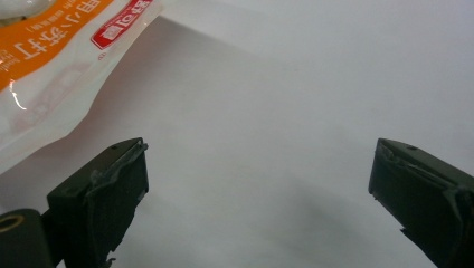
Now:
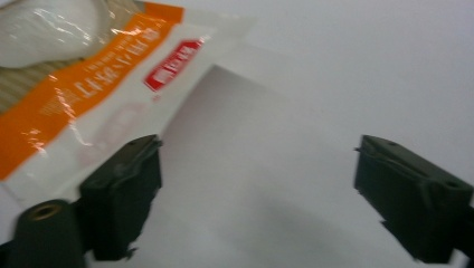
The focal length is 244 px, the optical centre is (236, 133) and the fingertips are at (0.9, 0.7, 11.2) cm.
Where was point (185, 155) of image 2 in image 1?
[144, 121]
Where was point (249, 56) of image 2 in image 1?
[217, 11]
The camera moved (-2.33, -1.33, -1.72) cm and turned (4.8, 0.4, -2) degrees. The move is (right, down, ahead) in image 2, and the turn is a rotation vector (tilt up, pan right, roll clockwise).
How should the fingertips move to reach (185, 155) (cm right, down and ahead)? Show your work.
In image 1: (144, 121)
Lens distortion: small
Without the rotation = (144, 121) rotated by (-4.8, -0.4, 2) degrees = (142, 138)
Parallax in x = 142 - 185 = -43 px
Pixels from centre = 142 - 236 = -94 px
Depth = (focal length · move right - pixels from centre · move ahead) / parallax = (244 · (-2.33) - (-94) · (-1.72)) / (-43) = (-568.52 - 161.68) / (-43) = -730.2 / (-43) = 17.0 cm
Right of the camera = (x - centre x) · depth / focal length = (185 - 236) · 17.0 / 244 = -3.6 cm
Down from the camera = (y - centre y) · depth / focal length = (155 - 133) · 17.0 / 244 = 1.5 cm
Offset = (right, down, depth) - fingertips = (-3.6, 1.5, 17.0) - (0.9, 0.7, 11.2) = (-4.5, 0.8, 5.8) cm
Between the fingers? no
